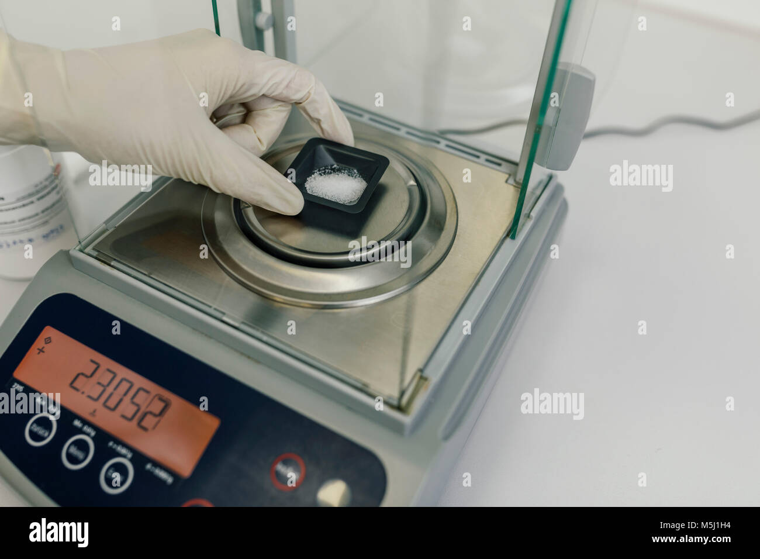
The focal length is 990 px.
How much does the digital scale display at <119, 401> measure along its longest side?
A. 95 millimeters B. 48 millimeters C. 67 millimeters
A
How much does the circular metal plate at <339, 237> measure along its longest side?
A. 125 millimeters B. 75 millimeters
A
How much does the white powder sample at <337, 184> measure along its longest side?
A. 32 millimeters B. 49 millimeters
A
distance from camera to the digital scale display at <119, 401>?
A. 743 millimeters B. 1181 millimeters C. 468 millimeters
C
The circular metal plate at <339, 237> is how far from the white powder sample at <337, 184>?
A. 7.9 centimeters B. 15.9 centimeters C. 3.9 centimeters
C
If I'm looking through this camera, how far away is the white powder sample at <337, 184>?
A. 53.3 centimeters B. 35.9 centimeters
A
